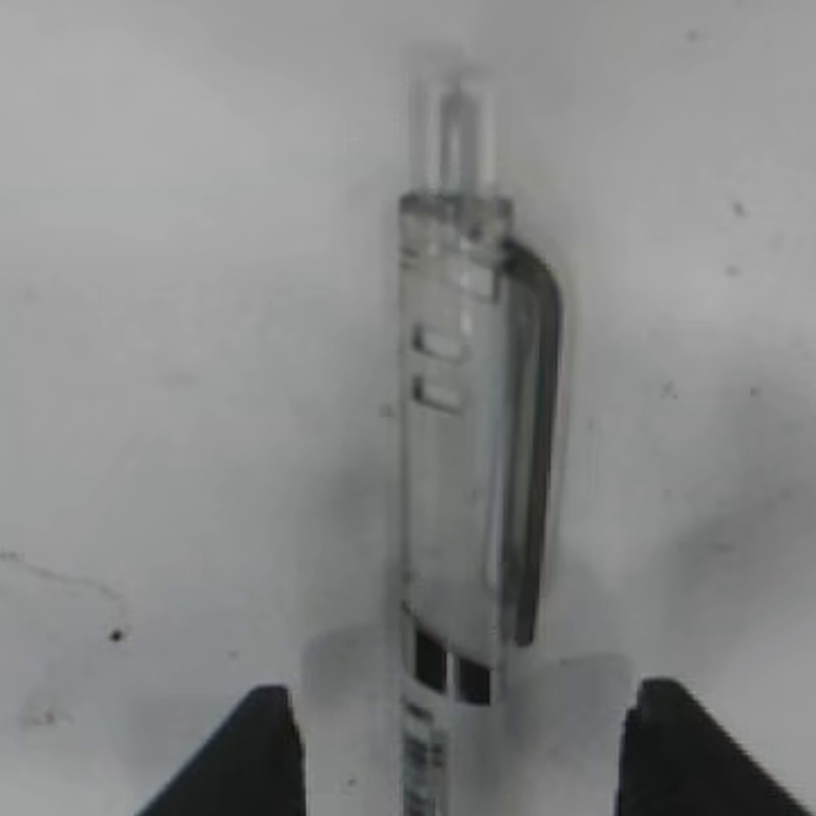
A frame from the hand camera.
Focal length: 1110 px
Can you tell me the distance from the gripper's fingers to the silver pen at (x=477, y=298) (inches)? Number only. 1.8
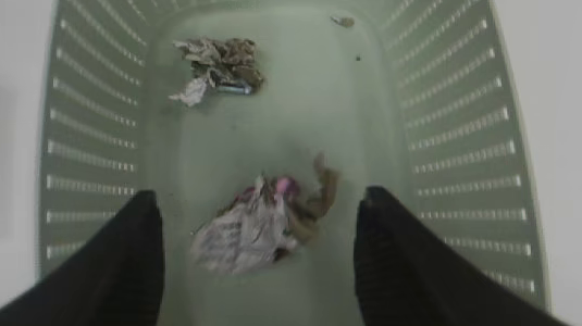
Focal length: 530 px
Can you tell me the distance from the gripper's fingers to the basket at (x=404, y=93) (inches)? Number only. 6.0
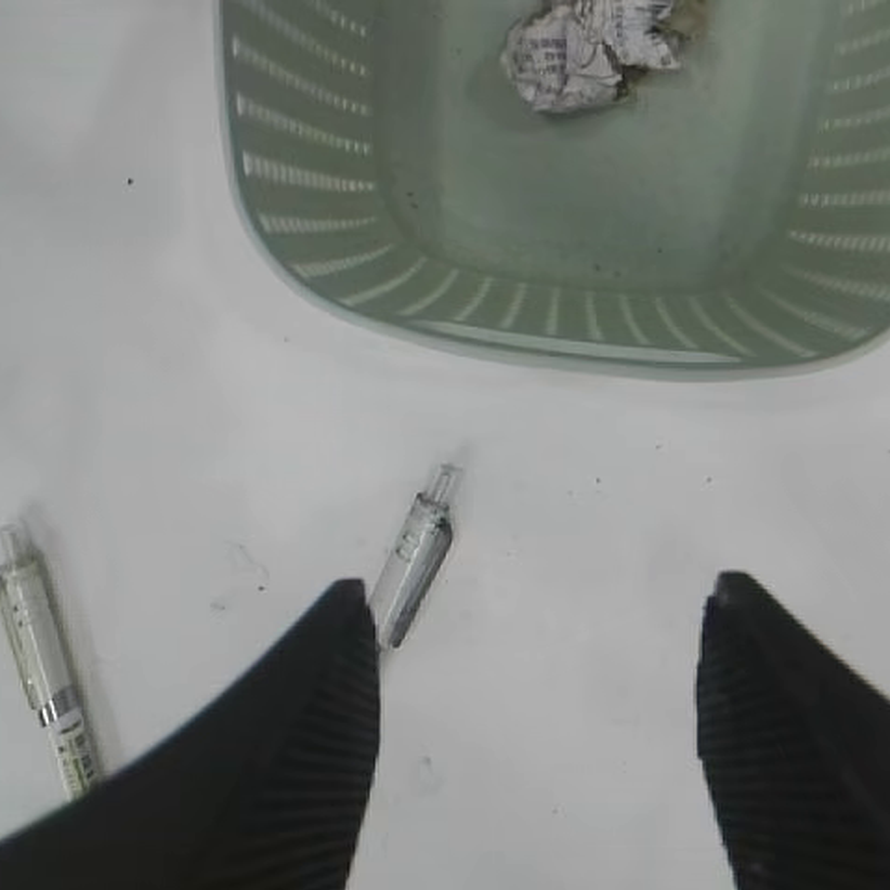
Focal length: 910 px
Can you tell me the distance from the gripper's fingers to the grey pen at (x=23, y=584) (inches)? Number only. 8.9
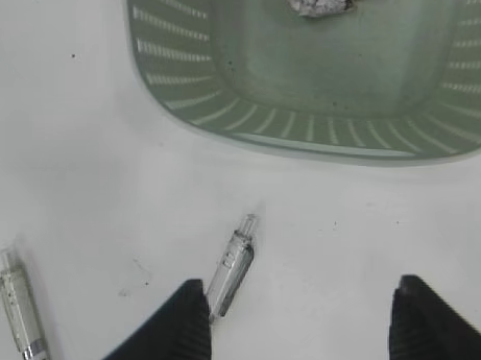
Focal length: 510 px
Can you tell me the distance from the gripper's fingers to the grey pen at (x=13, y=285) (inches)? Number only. 8.9
